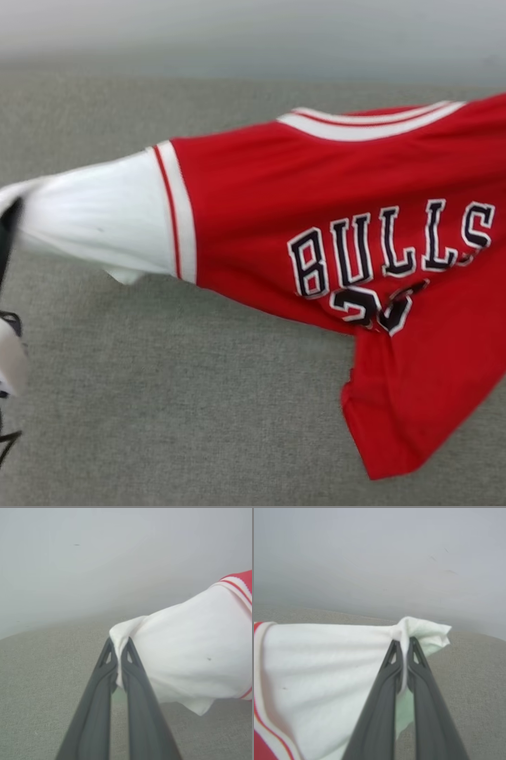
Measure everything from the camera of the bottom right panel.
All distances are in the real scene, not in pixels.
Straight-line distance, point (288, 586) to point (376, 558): 0.29 m.
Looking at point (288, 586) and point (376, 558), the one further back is point (288, 586).
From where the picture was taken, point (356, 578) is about 0.47 m away.
